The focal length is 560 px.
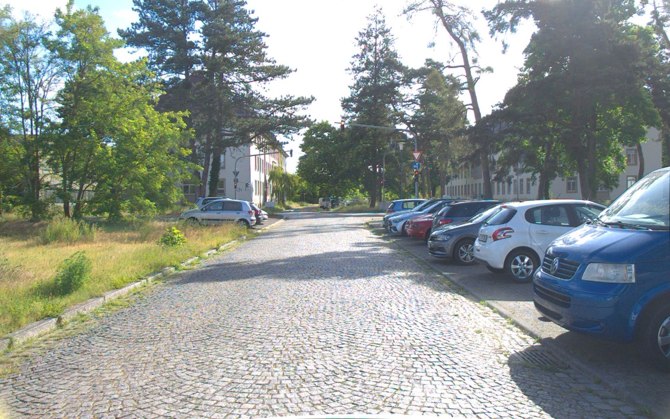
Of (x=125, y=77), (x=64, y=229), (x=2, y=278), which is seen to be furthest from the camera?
(x=125, y=77)

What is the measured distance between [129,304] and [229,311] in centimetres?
210

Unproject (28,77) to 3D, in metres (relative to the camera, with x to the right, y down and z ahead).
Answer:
(-14.91, -5.84, 26.89)

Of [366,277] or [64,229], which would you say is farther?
[64,229]

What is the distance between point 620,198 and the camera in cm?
674

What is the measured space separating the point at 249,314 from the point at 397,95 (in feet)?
206

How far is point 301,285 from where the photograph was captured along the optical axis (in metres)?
9.96

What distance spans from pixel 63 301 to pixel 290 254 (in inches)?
321

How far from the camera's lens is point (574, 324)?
5693 mm

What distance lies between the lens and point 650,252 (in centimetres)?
521

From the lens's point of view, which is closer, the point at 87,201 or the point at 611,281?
the point at 611,281

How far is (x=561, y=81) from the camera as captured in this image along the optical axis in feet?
92.3

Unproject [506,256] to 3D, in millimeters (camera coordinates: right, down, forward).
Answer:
(3128, 905, 10591)

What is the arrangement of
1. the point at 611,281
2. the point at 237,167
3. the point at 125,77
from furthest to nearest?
the point at 237,167, the point at 125,77, the point at 611,281

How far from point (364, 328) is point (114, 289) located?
5.01 meters

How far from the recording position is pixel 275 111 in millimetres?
49171

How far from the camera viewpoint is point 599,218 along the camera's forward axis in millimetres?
6695

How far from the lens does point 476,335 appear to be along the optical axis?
21.8ft

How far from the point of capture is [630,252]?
5296 millimetres

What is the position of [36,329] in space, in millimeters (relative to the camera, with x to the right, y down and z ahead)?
(-3684, 1427, 6823)

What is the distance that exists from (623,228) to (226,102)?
42009 millimetres

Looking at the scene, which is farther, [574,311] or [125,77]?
[125,77]

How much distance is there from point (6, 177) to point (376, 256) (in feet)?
59.5
